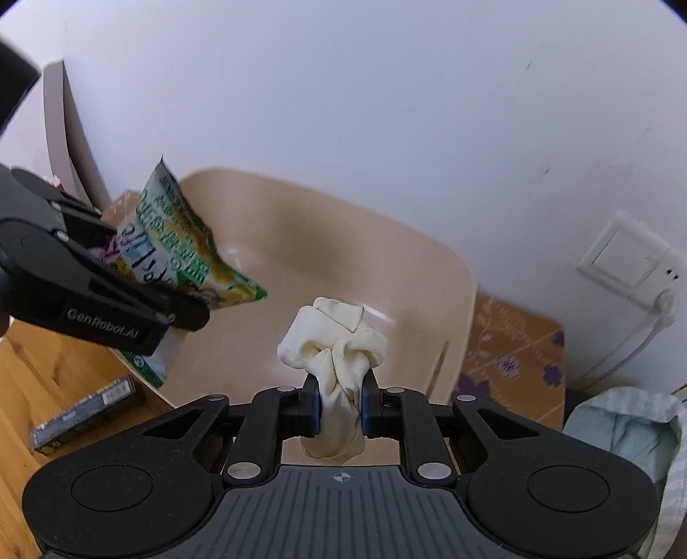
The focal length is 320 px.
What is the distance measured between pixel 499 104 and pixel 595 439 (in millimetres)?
369

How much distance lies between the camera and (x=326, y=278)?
0.961 feet

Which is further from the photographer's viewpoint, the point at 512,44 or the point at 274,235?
the point at 274,235

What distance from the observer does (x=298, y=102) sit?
0.843ft

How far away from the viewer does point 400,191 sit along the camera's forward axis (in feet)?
0.971

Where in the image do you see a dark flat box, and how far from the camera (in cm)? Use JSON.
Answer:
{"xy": [84, 413], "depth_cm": 21.2}

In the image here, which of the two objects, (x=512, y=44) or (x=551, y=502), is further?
(x=512, y=44)

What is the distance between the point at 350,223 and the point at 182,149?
0.238 metres

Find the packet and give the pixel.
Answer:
[179, 245]

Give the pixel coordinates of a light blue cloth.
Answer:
[633, 435]

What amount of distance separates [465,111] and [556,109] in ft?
0.251

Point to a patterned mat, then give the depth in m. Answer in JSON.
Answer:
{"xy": [511, 357], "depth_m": 0.293}

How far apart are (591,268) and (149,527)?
0.386 m

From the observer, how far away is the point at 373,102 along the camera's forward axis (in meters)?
0.240

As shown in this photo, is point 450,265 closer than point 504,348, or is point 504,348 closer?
point 450,265

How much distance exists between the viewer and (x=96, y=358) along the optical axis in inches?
10.40

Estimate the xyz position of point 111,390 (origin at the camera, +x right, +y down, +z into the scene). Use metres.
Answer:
(-0.219, 0.100, 0.232)

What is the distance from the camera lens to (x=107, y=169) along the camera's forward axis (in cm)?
38.9

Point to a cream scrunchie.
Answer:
(335,339)

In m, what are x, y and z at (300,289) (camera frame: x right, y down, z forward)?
(-0.040, 0.009, 0.297)

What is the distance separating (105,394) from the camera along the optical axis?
9.01 inches

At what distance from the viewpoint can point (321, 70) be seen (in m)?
0.229

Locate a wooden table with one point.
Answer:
(28, 387)
